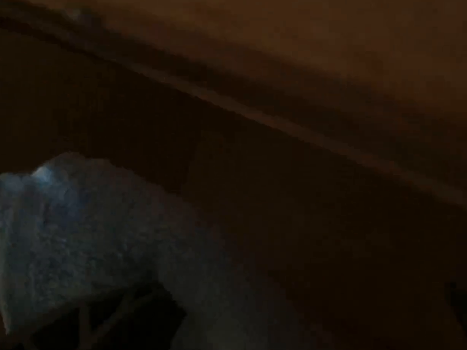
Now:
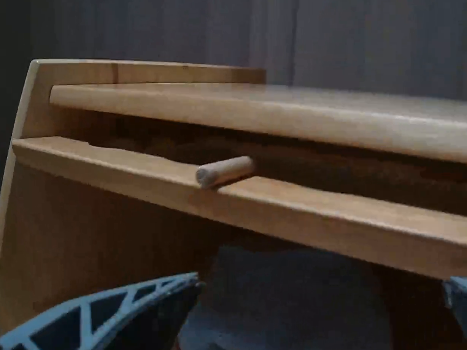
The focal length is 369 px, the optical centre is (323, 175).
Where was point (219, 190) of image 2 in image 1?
moved
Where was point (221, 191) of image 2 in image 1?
moved
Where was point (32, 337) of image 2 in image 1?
on the gripper
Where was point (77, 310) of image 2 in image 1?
on the gripper
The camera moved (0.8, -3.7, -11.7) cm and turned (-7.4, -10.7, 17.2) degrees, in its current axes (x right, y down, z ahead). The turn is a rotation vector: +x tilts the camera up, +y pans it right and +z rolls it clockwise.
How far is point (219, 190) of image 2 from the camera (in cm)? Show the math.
Same point in image 1: it moved, so can't triangulate
Estimated depth ≈ 15.9 cm
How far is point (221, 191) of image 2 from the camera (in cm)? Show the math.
Same point in image 1: it moved, so can't triangulate
Estimated depth ≈ 15.8 cm
